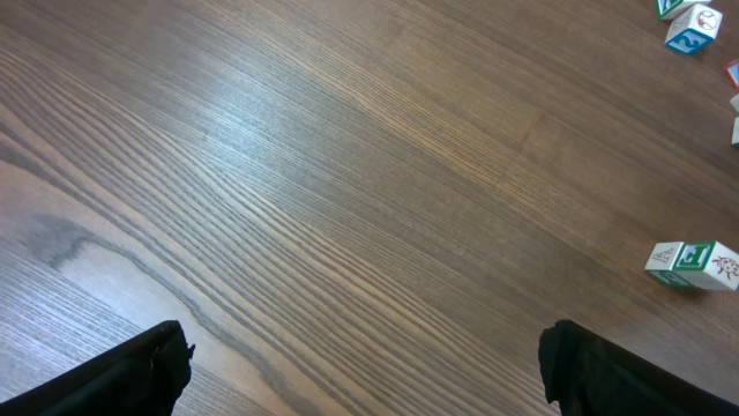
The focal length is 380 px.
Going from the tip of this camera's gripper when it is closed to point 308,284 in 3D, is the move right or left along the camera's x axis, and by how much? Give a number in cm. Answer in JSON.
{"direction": "left", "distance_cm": 5.4}

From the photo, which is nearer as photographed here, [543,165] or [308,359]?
[308,359]

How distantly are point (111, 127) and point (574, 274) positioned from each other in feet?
1.480

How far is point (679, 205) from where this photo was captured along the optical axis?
14.53 inches

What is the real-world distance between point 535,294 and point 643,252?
0.119m

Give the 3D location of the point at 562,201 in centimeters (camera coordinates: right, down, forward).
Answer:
(18.5, -0.7, 36.1)

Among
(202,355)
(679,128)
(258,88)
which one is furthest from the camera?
(679,128)

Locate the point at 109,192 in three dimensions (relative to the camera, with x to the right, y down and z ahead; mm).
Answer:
(-234, -15, 332)

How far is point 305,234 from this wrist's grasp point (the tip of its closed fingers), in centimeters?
25.0

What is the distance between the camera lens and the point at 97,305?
1.037 ft

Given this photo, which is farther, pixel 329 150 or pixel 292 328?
pixel 329 150

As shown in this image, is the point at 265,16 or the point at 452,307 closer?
the point at 452,307

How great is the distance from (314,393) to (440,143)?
25.2cm

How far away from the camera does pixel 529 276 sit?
347 mm

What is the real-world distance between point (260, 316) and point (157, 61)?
0.259 meters

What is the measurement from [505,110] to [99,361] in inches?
14.83

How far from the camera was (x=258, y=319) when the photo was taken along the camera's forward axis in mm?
324

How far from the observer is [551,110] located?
0.377 m

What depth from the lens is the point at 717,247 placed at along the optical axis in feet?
0.994

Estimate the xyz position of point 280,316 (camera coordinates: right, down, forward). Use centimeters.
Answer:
(-7.9, 9.3, 32.5)

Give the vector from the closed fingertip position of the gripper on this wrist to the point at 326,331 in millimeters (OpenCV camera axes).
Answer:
(-38, 72, 231)

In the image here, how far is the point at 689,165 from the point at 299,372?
0.431 metres

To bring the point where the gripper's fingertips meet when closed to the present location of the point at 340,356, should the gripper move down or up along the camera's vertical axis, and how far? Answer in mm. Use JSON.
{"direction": "down", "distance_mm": 94}

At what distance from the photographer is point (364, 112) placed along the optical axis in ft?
1.187

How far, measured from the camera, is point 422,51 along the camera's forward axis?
377 mm

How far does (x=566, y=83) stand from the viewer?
38.3 cm

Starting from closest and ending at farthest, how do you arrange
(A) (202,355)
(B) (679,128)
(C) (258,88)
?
(A) (202,355) < (C) (258,88) < (B) (679,128)
